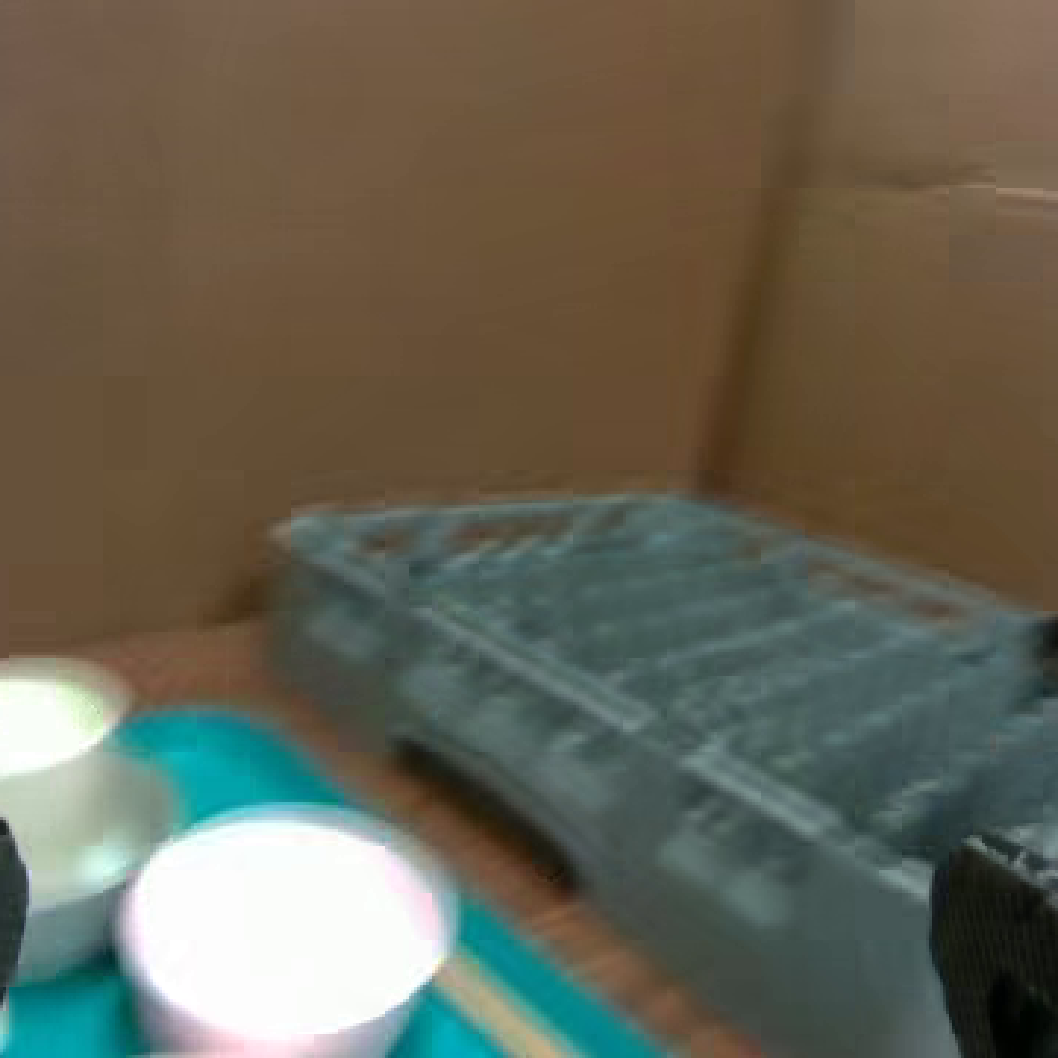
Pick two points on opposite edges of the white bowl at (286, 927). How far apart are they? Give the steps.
Real size ≈ 12.6 cm
Edges: (116, 931), (456, 931)
Size in the image = 456 − 116 = 340 px
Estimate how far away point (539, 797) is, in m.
0.49
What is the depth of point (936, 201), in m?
0.95
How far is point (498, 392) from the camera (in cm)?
85.2
